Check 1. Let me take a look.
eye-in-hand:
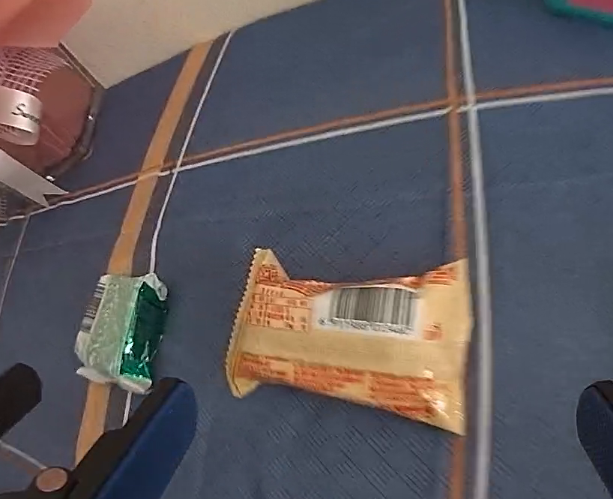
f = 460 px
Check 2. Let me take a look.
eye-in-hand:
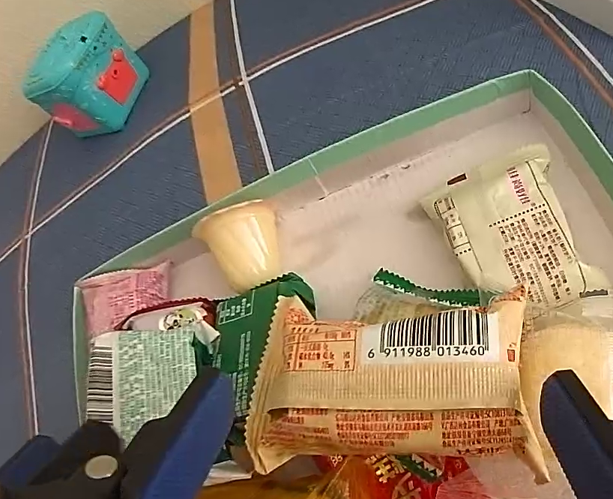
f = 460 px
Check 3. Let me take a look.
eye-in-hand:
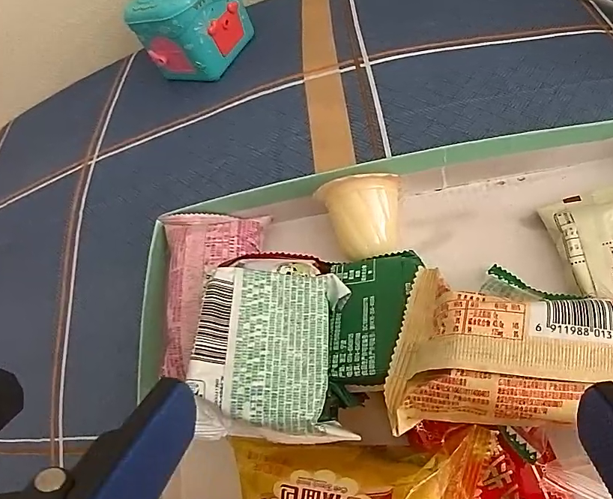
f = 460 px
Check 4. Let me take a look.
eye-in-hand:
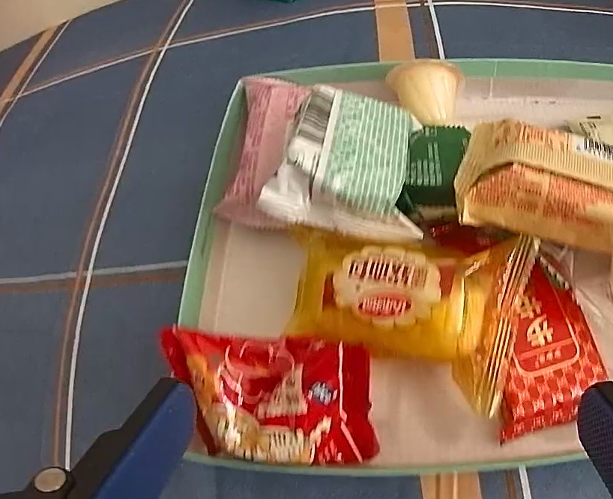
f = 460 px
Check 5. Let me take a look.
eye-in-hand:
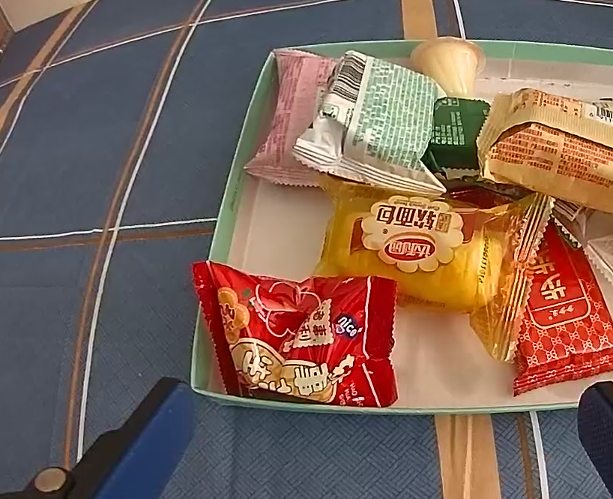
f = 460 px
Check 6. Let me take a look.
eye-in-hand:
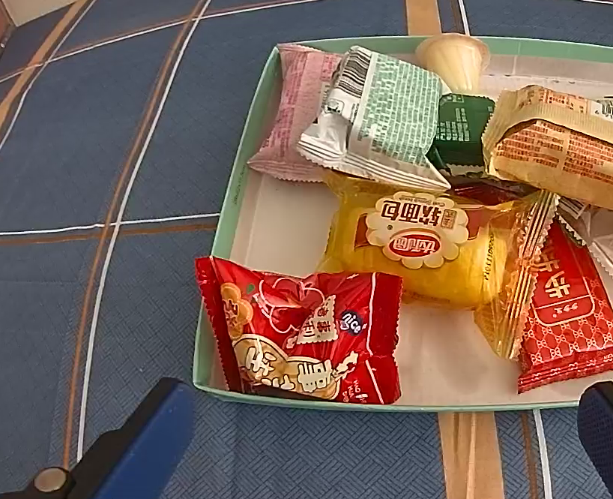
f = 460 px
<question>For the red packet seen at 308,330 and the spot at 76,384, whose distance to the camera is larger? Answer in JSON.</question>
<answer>{"answer": "spot at 76,384"}</answer>
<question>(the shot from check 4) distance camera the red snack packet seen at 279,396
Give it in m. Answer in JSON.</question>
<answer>{"answer_m": 0.160}</answer>
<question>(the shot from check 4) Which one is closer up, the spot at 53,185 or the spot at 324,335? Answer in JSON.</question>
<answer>{"answer": "spot at 324,335"}</answer>
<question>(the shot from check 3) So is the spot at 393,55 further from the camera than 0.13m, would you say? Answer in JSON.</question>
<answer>{"answer": true}</answer>
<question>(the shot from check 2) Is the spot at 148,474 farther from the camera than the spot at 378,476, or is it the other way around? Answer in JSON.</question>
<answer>{"answer": "spot at 378,476"}</answer>
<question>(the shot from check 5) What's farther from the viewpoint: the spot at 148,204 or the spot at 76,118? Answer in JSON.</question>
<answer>{"answer": "spot at 76,118"}</answer>
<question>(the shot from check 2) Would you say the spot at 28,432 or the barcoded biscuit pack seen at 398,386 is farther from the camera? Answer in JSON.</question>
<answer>{"answer": "spot at 28,432"}</answer>
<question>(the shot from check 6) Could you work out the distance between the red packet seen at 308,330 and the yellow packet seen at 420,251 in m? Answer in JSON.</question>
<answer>{"answer_m": 0.054}</answer>
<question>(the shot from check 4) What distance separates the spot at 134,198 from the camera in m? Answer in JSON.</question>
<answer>{"answer_m": 0.295}</answer>
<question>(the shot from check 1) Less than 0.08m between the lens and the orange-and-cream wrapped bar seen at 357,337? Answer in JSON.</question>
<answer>{"answer": false}</answer>
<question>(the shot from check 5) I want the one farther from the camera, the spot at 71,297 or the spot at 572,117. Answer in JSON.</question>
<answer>{"answer": "spot at 71,297"}</answer>
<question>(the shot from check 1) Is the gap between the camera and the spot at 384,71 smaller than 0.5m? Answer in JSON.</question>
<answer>{"answer": true}</answer>
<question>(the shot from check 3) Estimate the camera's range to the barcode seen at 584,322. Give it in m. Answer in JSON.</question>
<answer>{"answer_m": 0.125}</answer>
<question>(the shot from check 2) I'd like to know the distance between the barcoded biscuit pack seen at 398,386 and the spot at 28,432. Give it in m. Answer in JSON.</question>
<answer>{"answer_m": 0.300}</answer>
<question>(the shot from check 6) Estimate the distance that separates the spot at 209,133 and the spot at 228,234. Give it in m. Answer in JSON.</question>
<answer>{"answer_m": 0.103}</answer>
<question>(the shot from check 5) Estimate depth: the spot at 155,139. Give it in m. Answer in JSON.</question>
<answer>{"answer_m": 0.321}</answer>
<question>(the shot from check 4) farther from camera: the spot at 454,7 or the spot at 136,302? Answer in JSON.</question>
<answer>{"answer": "spot at 454,7"}</answer>
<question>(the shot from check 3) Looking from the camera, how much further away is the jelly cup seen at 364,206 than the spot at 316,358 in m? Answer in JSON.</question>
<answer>{"answer_m": 0.056}</answer>
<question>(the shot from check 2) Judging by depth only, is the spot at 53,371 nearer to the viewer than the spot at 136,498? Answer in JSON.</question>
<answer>{"answer": false}</answer>
